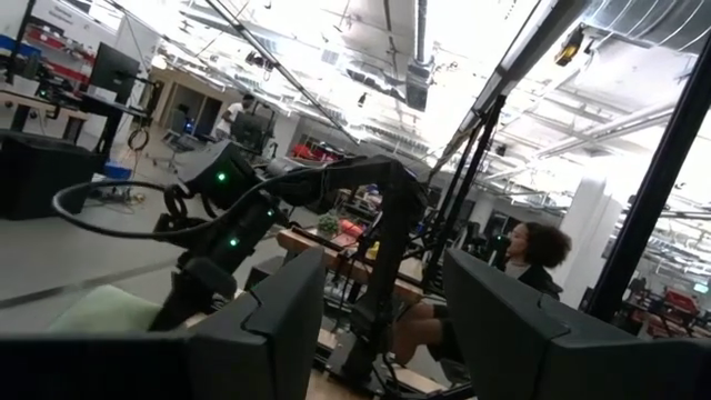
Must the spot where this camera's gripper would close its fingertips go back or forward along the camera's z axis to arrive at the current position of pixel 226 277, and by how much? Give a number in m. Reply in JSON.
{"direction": "forward", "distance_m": 0.326}

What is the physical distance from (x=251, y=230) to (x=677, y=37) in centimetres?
263.3

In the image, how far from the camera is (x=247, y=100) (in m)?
5.685

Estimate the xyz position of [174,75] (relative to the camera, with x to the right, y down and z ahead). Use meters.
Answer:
(-2.762, -1.933, 5.395)

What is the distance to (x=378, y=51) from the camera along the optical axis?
187.43 inches

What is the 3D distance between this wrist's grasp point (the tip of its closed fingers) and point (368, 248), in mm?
1888

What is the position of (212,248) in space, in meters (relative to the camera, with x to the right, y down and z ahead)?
(-0.172, 0.054, 0.425)

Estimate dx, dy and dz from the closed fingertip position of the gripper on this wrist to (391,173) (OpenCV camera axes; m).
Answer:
(0.041, -0.063, 0.438)

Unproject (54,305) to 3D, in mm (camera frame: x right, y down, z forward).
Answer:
(-1706, 575, 2004)

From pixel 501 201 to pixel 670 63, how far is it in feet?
9.666

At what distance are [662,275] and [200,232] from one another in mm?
5963

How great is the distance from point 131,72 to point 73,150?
143.0 cm

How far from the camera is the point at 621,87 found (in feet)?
11.480

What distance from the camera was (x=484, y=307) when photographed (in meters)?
0.078

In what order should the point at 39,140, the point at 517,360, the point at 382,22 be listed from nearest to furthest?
the point at 517,360
the point at 39,140
the point at 382,22

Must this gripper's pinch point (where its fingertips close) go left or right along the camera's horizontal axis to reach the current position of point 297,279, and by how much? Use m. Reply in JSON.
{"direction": "left", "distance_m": 0.024}

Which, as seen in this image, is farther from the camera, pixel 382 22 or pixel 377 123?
pixel 377 123

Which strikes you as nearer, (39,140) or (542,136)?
(39,140)

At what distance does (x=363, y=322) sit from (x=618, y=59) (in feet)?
11.918

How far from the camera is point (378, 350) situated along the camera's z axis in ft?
2.379

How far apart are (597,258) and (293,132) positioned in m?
4.679

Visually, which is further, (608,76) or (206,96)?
(206,96)

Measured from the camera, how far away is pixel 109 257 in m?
2.781

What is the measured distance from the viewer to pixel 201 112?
5520mm

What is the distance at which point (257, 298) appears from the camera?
0.072 meters

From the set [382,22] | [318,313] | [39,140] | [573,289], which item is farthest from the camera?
[573,289]

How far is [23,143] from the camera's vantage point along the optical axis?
271.8 centimetres
